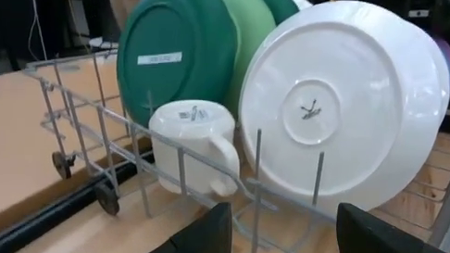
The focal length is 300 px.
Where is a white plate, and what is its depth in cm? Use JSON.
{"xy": [343, 59], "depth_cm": 27.8}
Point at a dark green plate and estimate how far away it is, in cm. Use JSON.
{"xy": [178, 39], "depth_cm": 41.5}
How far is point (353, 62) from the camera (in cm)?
27.3
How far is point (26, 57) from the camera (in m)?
3.126
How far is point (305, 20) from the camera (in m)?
0.299
